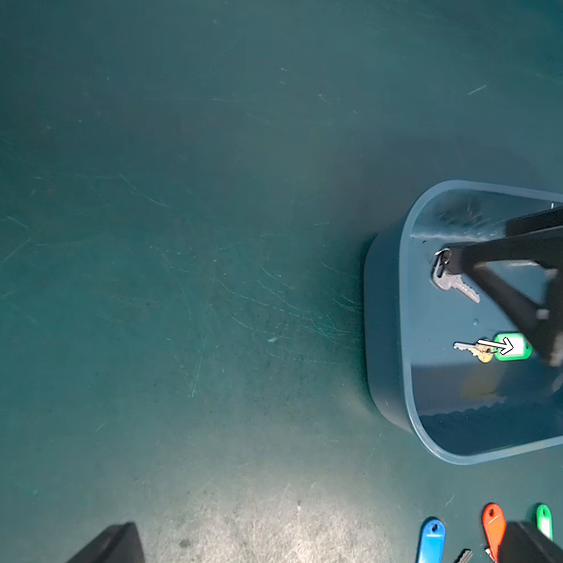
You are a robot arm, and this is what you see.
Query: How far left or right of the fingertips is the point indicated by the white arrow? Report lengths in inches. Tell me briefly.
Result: Just about 6.5 inches to the right.
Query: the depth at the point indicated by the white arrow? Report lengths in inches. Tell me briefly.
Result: Depth: 13.0 inches.
